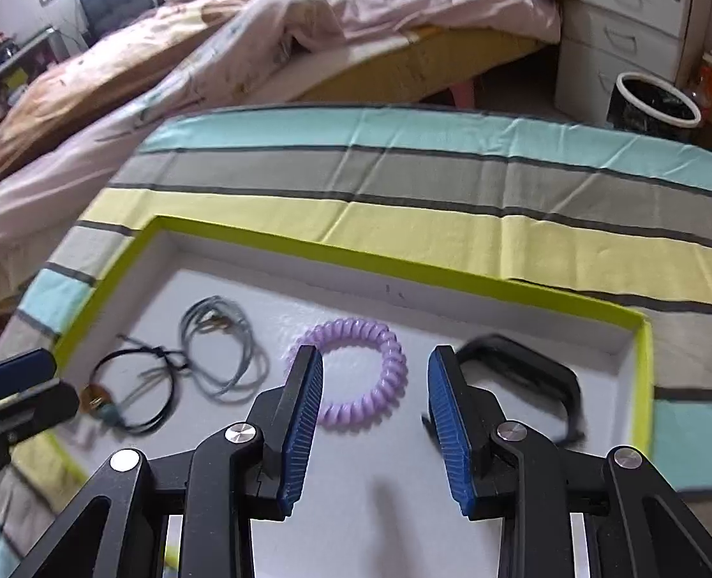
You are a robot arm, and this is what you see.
**Question:** Does the gap between the lens and pixel <93, 37> exceed 90 cm? (yes/no)
**Answer:** yes

**Question:** In the actual world, pixel <224, 44> is how far from pixel <368, 182>? No need to be exact.
**Answer:** 50 cm

**Question:** Taking pixel <376, 295> as the closer one, how much farther is pixel <286, 39>? No need to be exact.
**Answer:** 43 cm

**Question:** I need to know: is pixel <224, 44> nearer the camera than pixel <368, 13> is? (yes/no)
**Answer:** yes

